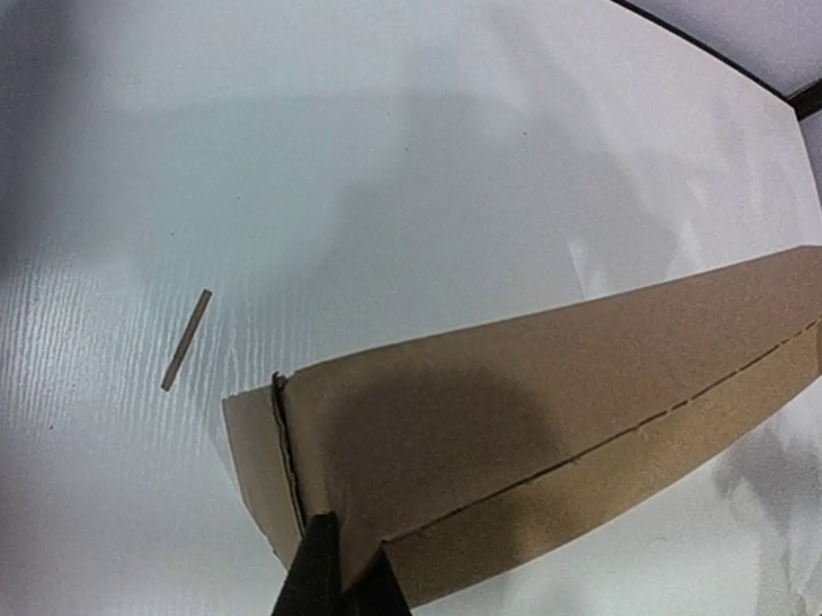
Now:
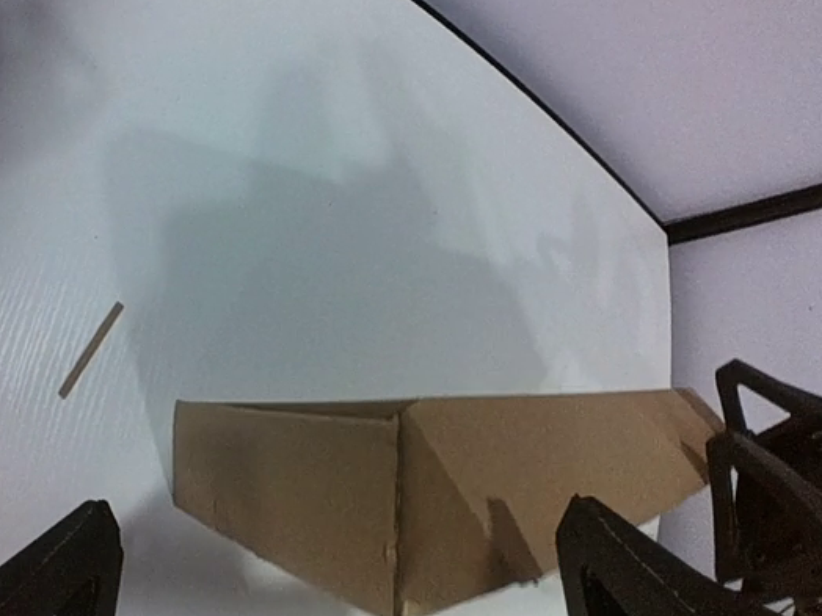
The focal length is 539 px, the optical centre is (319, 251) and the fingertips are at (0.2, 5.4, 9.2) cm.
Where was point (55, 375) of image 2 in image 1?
[156, 370]
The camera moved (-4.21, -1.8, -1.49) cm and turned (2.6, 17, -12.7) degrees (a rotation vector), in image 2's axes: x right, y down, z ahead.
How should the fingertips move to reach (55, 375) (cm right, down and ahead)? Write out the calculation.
In image 1: (156, 370)
Lens distortion: too large to triangulate
Depth by eye ≈ 25.3 cm
Right of the camera ≈ -13.7 cm
Down from the camera ≈ 6.5 cm
Offset = (right, down, depth) − fingertips = (-13.7, 6.5, 25.3) − (0.2, 5.4, 9.2) = (-13.9, 1.1, 16.1) cm
Would closing now pinch that exact spot? no
